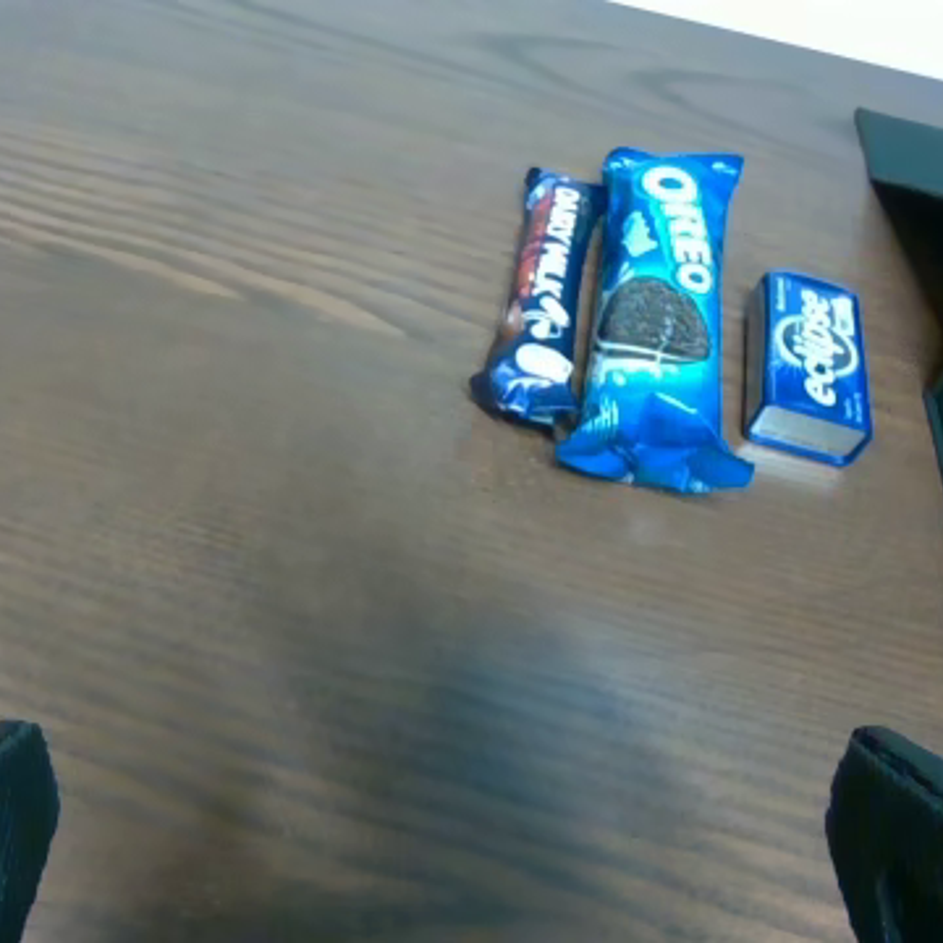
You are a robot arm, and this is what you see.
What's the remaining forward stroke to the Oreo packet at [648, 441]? 16.7 centimeters
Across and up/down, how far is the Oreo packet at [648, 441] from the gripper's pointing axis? right by 6.5 centimeters, down by 3.4 centimeters
